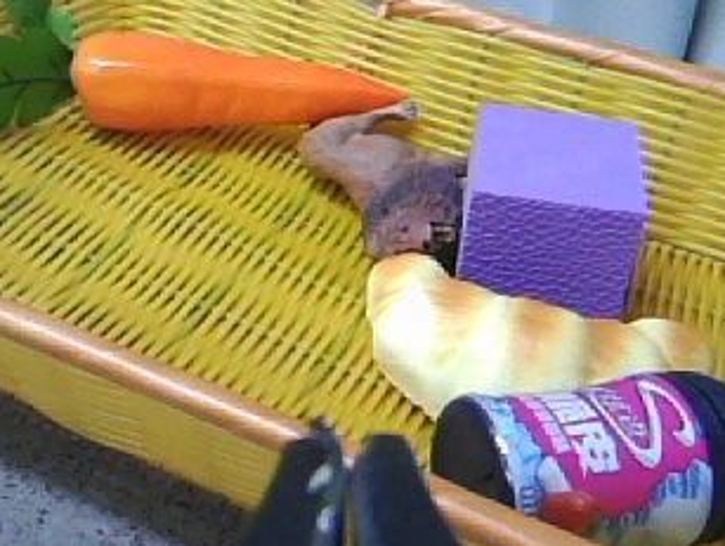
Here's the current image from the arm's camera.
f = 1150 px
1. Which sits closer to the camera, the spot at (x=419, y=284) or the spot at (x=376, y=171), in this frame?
The spot at (x=419, y=284), it seems.
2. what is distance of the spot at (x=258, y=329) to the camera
That's 0.400 m.
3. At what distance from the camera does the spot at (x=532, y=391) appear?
That's 0.345 m.
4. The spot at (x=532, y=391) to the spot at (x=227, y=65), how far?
Just about 0.207 m.
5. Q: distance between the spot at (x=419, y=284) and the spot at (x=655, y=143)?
It's about 0.152 m.
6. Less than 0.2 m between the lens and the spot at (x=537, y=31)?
No
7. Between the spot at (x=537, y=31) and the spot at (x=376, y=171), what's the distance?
0.102 m or so.
